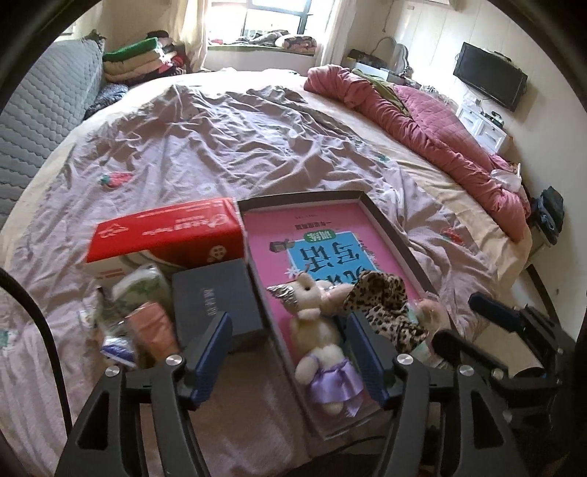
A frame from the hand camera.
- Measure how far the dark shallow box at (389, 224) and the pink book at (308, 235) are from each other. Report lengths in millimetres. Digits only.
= 134
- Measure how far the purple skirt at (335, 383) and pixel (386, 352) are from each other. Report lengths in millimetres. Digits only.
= 114
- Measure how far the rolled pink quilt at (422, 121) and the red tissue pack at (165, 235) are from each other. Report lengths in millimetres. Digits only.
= 1002
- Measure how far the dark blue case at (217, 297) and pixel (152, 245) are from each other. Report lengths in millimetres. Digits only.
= 81
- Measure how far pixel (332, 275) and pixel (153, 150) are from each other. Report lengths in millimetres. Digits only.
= 484
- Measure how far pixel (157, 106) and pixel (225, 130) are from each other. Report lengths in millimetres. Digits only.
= 241
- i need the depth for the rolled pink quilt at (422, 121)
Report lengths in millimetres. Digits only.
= 699
